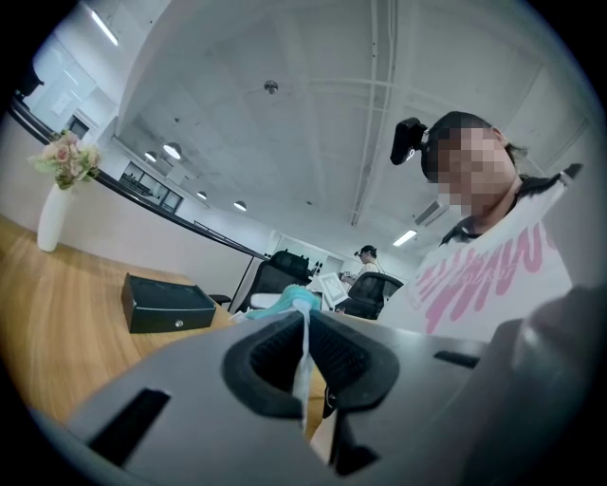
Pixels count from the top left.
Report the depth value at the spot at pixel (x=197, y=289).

Close to 414 mm.

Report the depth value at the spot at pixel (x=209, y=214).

Close to 5643 mm.

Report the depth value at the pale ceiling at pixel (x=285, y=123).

Close to 2464 mm.

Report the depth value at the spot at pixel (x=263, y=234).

Close to 5619 mm.

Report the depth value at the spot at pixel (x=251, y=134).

Close to 2927 mm.

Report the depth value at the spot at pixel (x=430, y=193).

Close to 2423 mm.

